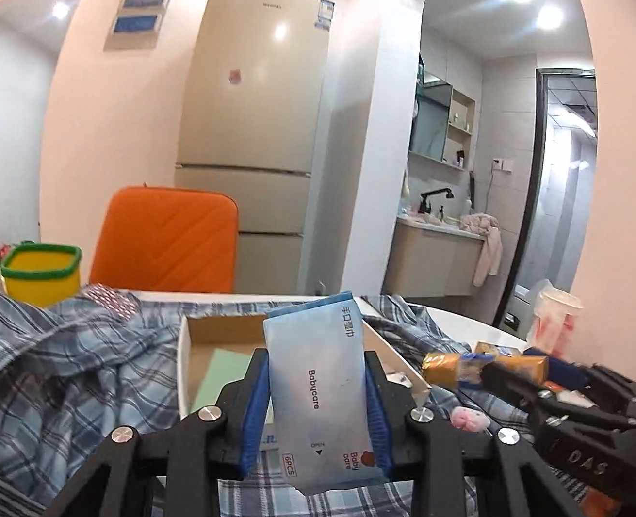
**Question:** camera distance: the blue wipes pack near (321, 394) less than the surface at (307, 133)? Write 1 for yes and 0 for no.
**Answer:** 1

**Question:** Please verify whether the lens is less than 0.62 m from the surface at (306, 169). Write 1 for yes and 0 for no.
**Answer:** 0

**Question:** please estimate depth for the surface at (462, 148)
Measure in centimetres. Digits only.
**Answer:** 193.1

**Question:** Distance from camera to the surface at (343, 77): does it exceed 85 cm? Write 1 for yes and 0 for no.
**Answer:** 1

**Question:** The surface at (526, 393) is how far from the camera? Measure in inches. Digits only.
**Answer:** 4.7

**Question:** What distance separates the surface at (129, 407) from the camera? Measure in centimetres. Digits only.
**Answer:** 20.5

